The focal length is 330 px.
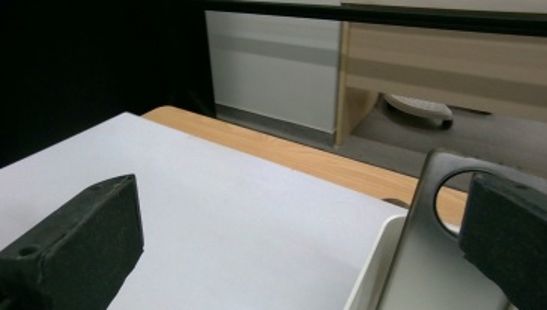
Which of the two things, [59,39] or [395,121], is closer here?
[59,39]

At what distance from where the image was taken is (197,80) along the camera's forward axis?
5.359ft

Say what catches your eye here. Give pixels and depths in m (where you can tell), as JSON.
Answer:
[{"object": "plate", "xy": [420, 285], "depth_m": 0.249}, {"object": "bin", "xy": [361, 303]}]

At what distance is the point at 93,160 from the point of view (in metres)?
0.535

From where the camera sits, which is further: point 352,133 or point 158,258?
point 352,133

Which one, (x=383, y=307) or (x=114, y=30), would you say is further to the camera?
(x=114, y=30)

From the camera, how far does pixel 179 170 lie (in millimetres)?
496

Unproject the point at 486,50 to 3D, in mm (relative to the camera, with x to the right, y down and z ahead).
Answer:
(762, -373, 1179)

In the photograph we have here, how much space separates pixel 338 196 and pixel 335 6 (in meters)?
0.842

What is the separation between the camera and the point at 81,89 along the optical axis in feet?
3.756

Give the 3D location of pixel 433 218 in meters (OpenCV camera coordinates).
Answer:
(0.120, 0.048, 0.245)

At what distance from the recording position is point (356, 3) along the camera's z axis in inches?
53.28

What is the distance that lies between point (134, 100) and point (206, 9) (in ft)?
1.601

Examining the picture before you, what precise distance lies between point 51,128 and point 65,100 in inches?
4.19

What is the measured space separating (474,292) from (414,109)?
1663mm

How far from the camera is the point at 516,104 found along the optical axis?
3.910 feet

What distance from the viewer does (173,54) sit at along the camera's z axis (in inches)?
57.62

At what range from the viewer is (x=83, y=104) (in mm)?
1166
